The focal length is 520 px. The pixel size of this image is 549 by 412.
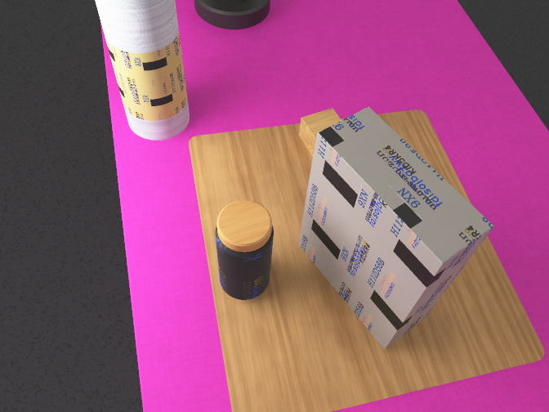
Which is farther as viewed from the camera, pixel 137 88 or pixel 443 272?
pixel 137 88

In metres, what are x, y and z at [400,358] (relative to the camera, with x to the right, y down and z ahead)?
(0.145, 0.175, 0.584)

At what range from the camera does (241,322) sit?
60.1 cm

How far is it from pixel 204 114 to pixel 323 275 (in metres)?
0.31

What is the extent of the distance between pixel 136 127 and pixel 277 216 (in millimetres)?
239

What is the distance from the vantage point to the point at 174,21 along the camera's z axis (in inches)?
24.48

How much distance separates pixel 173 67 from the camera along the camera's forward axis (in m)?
0.66

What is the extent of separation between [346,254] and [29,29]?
2154 millimetres

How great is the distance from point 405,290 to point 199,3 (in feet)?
2.06

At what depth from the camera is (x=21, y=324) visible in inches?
60.03

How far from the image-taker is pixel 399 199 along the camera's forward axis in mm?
446

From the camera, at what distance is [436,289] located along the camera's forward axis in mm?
499

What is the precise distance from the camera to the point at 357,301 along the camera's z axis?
58.9cm

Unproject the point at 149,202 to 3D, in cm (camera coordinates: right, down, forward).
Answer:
(-16.4, -0.5, 68.8)

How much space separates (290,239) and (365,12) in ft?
1.67

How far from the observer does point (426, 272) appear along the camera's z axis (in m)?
0.44

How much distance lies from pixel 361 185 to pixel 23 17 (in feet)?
7.48

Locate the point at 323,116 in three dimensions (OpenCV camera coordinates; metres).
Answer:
(0.070, -0.128, 0.736)

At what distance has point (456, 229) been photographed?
1.415ft

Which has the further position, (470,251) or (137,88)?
(137,88)
